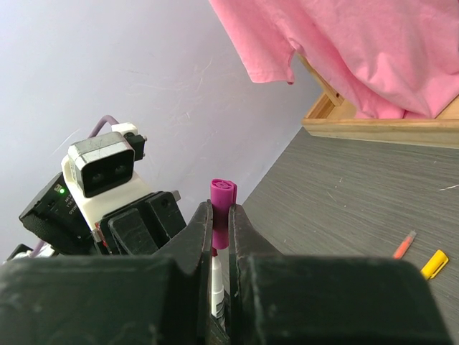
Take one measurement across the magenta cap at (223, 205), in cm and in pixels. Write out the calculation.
Real size ≈ 3.5 cm
Edges: (223, 180), (223, 248)
Apparent size = 248 - 180 = 68 px
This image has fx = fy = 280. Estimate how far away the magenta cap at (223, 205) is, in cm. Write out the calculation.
Distance = focal length * real size / apparent size = 280 * 3.5 / 68 = 14.4 cm
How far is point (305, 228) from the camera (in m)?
0.55
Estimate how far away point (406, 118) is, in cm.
51.1
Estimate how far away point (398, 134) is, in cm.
49.6
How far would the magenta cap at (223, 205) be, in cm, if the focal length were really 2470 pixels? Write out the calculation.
Distance = focal length * real size / apparent size = 2470 * 3.5 / 68 = 127.1 cm
